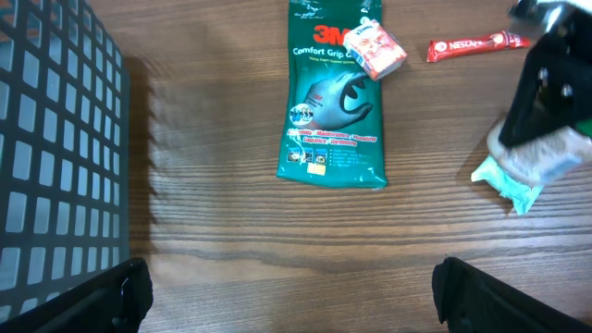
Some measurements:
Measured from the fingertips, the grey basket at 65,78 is 29 centimetres away.
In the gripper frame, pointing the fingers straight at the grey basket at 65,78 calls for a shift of 21 centimetres to the left and 3 centimetres up.
